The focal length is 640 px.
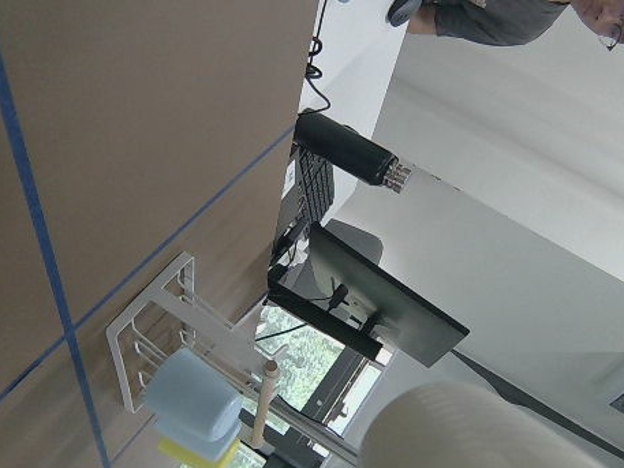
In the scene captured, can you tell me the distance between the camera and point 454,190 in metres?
2.43

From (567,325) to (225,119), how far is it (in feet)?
7.40

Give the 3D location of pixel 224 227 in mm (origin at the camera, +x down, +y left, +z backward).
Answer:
(-9, 112, -820)

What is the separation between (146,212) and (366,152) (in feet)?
1.90

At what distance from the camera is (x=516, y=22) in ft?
5.26

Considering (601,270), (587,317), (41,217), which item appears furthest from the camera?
(587,317)

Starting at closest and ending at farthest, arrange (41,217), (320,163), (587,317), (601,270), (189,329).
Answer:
(41,217)
(189,329)
(320,163)
(601,270)
(587,317)

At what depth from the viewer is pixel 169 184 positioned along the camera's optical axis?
629 mm

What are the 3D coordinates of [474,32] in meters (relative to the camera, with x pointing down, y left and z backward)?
(-0.528, -0.424, -1.659)

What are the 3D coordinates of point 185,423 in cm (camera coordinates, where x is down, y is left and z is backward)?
(19.5, 13.0, -65.1)

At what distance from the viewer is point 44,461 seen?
70.9 centimetres

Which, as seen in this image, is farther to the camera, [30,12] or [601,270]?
[601,270]

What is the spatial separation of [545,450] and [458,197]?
7.671 feet

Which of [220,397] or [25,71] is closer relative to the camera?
[25,71]

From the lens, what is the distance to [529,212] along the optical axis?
2.40m

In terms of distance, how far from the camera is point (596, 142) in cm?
272.6

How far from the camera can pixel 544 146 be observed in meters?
2.53

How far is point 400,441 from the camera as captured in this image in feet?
0.59

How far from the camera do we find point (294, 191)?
1.13 m

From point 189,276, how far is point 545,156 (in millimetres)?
2112

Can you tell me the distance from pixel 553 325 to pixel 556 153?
703mm

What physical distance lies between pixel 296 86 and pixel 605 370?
7.620 feet

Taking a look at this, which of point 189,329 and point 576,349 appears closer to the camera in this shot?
point 189,329
